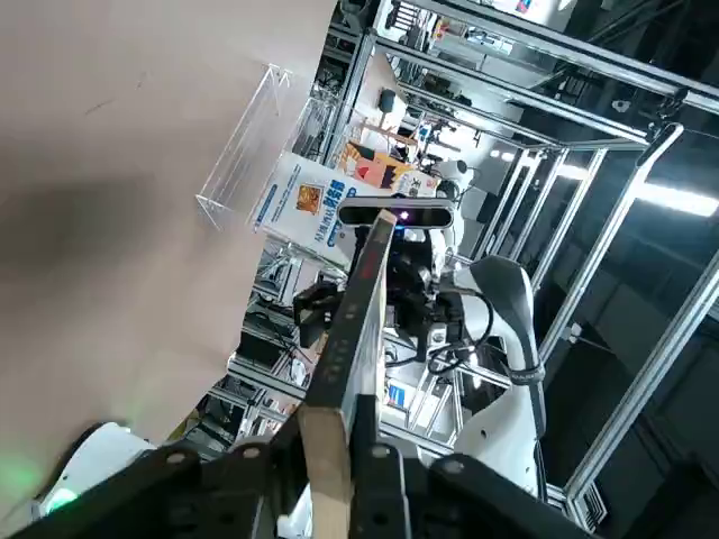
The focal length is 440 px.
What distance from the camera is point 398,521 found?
78 mm

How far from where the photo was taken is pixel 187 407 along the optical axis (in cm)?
115.0

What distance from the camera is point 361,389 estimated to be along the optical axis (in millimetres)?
147

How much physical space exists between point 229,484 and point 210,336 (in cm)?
109.0

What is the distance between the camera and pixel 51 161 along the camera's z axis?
1.452ft

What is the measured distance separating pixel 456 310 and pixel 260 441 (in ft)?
1.34

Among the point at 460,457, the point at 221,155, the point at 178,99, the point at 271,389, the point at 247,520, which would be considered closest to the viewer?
the point at 247,520

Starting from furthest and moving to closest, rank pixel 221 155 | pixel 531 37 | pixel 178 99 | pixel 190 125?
1. pixel 531 37
2. pixel 221 155
3. pixel 190 125
4. pixel 178 99

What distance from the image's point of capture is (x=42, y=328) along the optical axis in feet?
1.70

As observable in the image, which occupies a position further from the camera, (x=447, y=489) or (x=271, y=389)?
(x=271, y=389)

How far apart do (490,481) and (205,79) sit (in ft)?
2.33

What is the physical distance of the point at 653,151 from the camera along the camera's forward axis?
1.03 metres

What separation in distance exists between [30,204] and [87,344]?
0.26 m

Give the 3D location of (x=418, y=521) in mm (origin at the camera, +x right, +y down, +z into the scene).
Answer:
(10, 44, 77)

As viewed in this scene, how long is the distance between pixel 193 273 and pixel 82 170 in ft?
1.35

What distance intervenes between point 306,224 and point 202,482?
2.518 feet

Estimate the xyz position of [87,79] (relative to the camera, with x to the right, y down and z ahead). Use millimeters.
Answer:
(-284, -204, 447)

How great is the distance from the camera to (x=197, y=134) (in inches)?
27.47

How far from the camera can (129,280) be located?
664mm

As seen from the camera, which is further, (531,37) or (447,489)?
(531,37)

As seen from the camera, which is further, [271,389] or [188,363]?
[271,389]

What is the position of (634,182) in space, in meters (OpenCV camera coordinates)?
(1.048, -0.359, 1.662)

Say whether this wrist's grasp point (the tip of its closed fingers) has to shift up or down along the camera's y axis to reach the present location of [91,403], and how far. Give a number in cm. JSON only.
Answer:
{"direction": "down", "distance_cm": 15.3}

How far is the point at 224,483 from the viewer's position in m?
0.10

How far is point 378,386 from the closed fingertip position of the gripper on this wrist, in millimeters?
46

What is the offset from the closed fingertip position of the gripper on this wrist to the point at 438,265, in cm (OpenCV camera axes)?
(9.3, -6.2, 32.1)

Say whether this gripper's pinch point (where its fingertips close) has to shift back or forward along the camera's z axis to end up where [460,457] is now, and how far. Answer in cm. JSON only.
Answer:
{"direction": "back", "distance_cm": 4.9}
